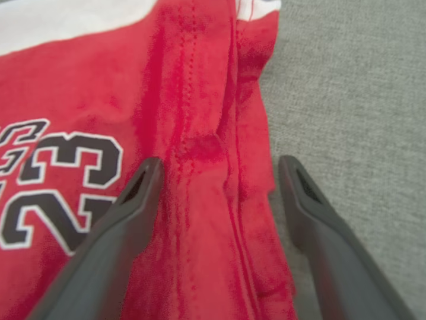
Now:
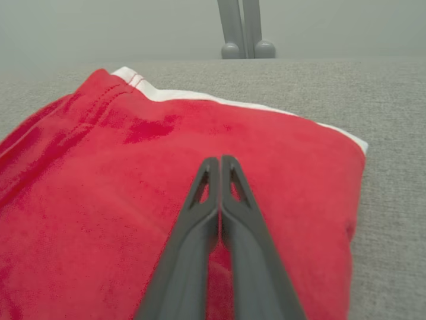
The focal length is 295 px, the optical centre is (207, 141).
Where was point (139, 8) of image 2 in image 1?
out of view
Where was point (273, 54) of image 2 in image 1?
out of view
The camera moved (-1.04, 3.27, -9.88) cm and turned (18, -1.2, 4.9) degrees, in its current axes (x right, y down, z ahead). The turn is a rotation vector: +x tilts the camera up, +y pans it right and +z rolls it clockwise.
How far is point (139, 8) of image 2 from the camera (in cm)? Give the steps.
Same point in image 1: out of view, so can't triangulate
Estimated depth ≈ 60.2 cm
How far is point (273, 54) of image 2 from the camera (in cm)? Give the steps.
Same point in image 1: out of view, so can't triangulate
Estimated depth ≈ 58.3 cm
